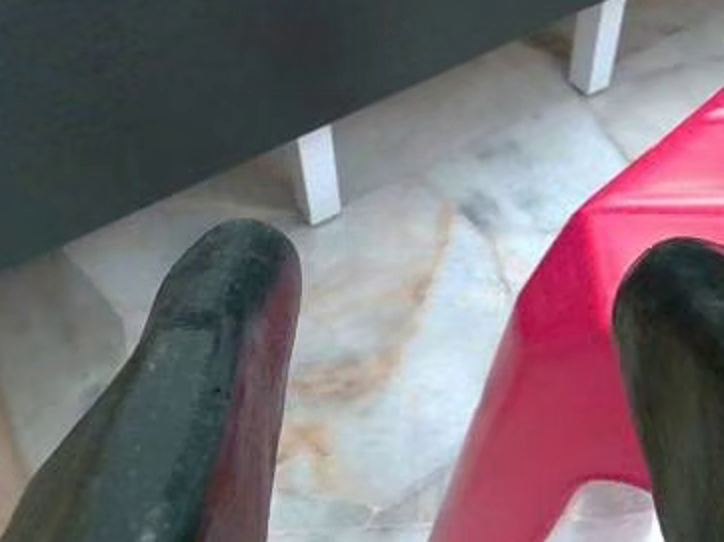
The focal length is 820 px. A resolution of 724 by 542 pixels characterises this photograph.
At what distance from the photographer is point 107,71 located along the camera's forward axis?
53.1 cm

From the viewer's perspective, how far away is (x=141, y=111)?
566mm

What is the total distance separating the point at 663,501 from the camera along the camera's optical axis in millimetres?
92

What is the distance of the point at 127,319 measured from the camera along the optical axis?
2.723 feet

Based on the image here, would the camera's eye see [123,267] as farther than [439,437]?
Yes

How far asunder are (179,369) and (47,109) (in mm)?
507

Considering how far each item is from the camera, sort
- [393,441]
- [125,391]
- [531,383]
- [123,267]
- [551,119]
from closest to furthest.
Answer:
1. [125,391]
2. [531,383]
3. [393,441]
4. [123,267]
5. [551,119]

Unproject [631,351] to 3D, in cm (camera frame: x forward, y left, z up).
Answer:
(10.2, -3.4, -1.0)

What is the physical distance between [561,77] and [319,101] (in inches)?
20.00

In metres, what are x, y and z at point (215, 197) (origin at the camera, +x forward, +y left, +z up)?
(0.927, 0.166, 0.084)

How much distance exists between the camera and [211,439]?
63 millimetres

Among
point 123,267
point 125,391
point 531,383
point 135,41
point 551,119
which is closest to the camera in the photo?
point 125,391

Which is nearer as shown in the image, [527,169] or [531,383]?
[531,383]

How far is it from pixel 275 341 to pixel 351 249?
0.788m

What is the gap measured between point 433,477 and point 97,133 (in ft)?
1.305

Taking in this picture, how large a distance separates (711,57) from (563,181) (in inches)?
13.02

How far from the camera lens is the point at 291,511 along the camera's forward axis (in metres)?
0.696

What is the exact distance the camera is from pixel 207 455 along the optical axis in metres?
0.062

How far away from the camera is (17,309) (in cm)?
84.6

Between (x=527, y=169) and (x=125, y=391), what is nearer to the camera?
(x=125, y=391)

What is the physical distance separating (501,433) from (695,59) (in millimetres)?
904

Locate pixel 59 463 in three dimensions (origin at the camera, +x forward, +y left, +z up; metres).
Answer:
(0.065, 0.024, -0.015)

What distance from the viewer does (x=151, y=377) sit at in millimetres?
68
